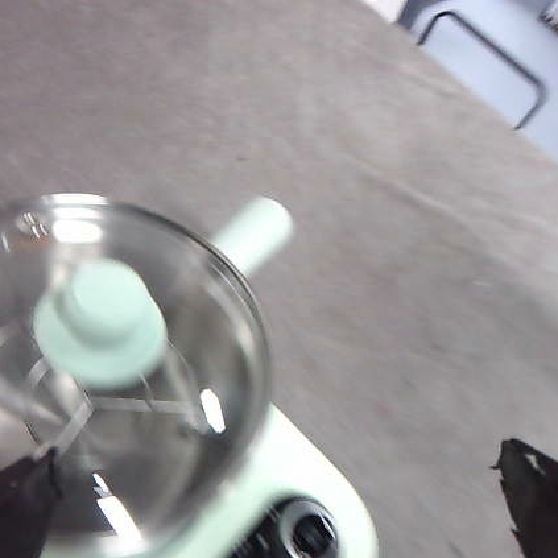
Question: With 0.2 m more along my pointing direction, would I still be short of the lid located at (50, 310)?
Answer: No

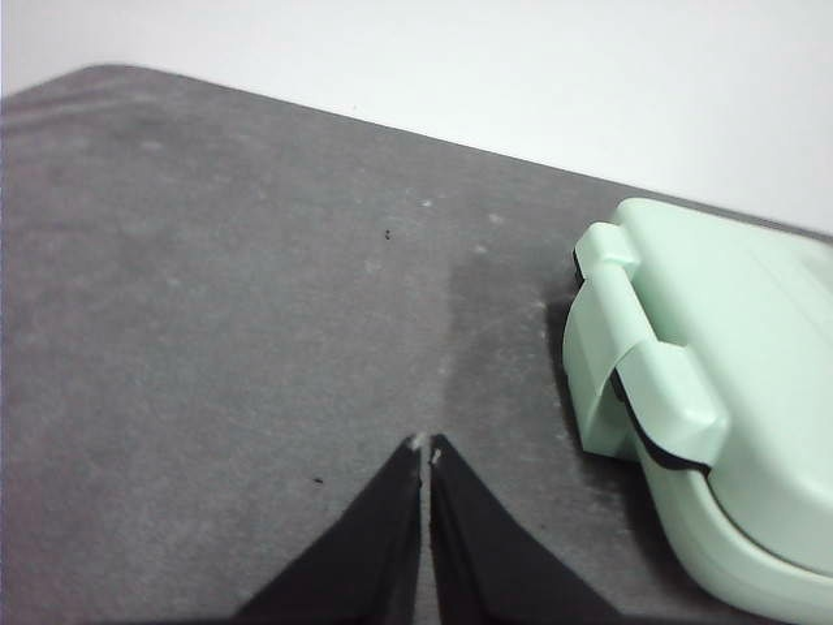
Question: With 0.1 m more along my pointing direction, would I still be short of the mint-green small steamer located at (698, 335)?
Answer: Yes

